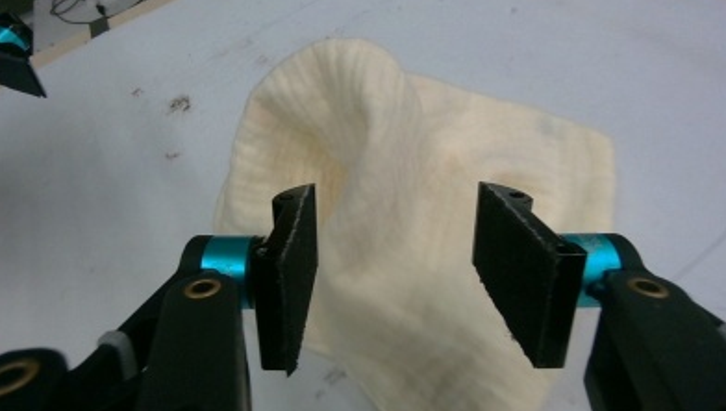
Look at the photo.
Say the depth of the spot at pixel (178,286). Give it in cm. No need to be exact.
7 cm
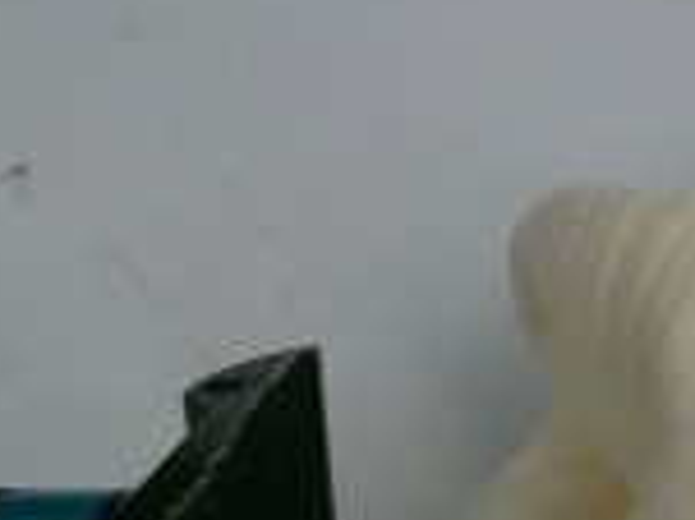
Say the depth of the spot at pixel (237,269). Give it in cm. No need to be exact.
26 cm
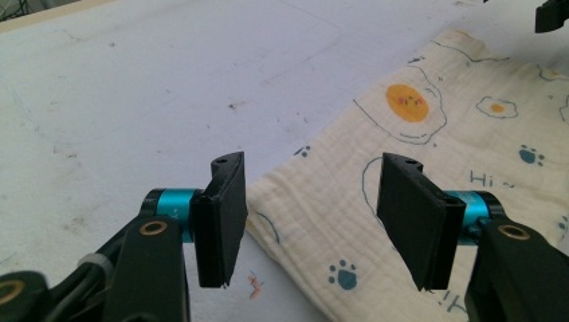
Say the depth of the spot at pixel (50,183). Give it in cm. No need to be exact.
18 cm
